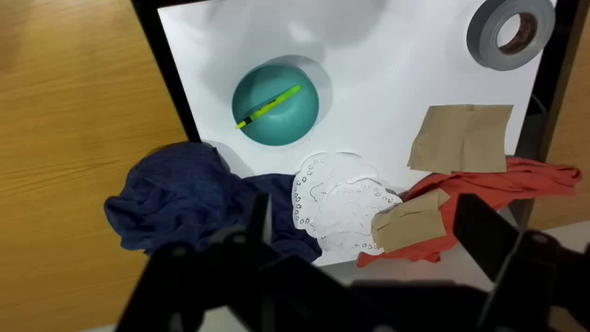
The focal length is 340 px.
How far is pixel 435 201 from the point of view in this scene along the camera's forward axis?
0.867 m

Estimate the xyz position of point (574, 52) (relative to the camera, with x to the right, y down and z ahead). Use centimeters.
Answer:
(60.4, -24.5, 73.7)

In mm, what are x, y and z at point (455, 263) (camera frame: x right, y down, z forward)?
(497, 302, 1053)

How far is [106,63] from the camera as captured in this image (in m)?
0.637

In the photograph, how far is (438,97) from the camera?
29.95 inches

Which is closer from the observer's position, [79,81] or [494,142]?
[79,81]

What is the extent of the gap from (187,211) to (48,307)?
2.134 ft

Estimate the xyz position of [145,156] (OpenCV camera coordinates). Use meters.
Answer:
(-0.330, -0.021, 0.755)

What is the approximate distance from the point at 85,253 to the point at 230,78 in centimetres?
62.1

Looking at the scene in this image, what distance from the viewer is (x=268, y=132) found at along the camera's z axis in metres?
0.724

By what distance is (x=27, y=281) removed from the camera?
0.931m

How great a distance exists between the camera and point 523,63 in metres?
0.709

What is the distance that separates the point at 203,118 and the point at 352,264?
2.058 ft

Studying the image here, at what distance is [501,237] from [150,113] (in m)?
0.697

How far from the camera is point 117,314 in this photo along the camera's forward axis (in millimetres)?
1052

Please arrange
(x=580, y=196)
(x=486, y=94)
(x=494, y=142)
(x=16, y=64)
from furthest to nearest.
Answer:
(x=580, y=196)
(x=494, y=142)
(x=486, y=94)
(x=16, y=64)

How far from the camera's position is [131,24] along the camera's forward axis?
23.84 inches

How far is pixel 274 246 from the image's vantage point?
0.863m

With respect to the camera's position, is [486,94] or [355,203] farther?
[355,203]

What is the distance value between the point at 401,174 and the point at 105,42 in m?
0.709

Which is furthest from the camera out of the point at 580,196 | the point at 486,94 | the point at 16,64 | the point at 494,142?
the point at 580,196

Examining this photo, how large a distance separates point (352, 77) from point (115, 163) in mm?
546
